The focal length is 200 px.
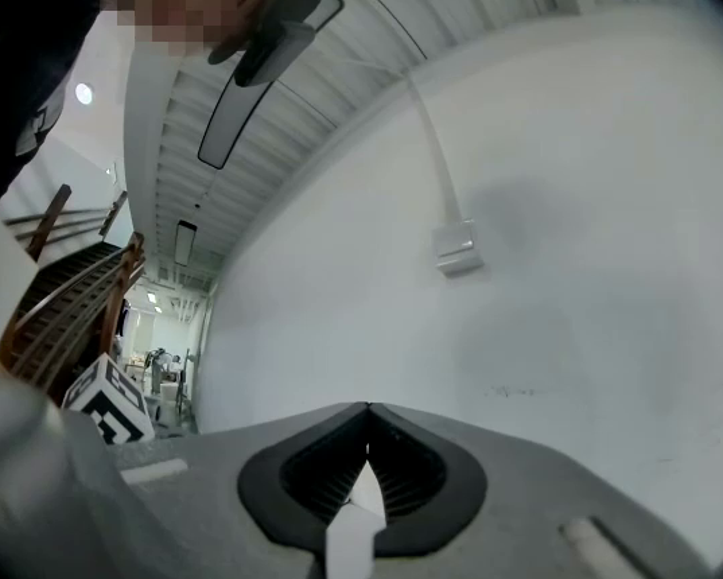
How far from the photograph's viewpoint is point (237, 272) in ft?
5.742

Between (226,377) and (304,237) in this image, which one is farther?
(226,377)

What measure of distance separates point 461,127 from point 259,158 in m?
1.533

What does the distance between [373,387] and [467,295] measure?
0.284 m

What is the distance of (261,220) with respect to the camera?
5.409 feet

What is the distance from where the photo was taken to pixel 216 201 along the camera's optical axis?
175.0 centimetres

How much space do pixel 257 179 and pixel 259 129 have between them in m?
0.487

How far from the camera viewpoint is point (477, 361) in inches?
11.85

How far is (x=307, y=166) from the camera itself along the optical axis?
123.1 centimetres

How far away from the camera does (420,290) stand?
0.419 metres

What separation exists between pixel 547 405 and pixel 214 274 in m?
3.874

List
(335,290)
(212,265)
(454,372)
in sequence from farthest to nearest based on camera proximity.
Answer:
(212,265), (335,290), (454,372)

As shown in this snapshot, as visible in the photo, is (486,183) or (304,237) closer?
(486,183)

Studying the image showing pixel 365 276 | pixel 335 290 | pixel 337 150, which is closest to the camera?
pixel 365 276

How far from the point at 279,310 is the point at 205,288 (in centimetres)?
369.3

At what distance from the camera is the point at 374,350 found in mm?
458

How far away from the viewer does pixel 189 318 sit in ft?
12.355

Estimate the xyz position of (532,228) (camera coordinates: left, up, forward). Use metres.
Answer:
(-0.301, 0.114, 0.289)

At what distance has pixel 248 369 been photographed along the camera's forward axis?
3.253ft

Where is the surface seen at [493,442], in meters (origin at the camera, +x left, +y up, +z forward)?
(-0.049, -0.056, 0.055)

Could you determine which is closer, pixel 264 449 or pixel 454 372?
pixel 264 449

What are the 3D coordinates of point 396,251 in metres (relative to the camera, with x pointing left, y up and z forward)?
(-0.086, 0.096, 0.496)

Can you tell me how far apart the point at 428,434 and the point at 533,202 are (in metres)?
0.433
